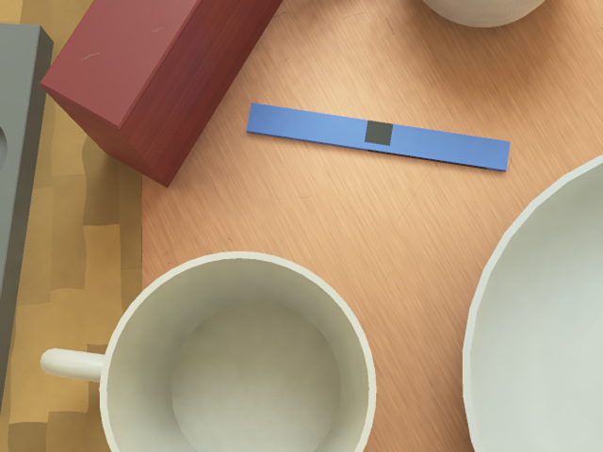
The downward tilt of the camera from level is 79°.
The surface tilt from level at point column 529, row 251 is 48°.
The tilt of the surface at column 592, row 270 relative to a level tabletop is 28°.
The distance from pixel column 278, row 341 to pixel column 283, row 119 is 4.0 inches.
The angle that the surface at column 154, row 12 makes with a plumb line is 90°.
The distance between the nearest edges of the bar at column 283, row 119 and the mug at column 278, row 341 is 2.9 inches.
